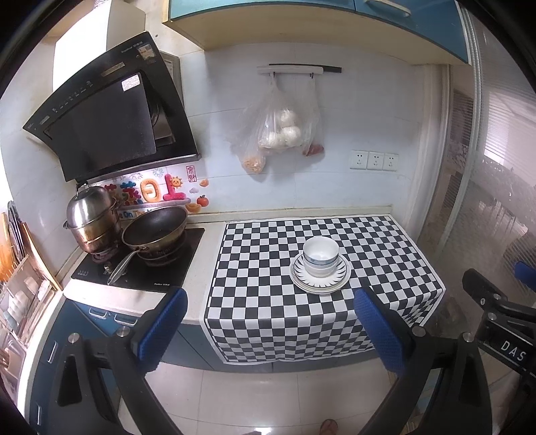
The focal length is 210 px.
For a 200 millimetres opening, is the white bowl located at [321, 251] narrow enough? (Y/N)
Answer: Y.
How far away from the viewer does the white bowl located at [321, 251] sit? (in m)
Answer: About 0.687 metres.
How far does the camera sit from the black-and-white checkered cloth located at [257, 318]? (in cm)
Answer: About 60.8 centimetres.
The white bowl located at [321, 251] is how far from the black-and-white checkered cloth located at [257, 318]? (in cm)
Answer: About 30.6 centimetres.
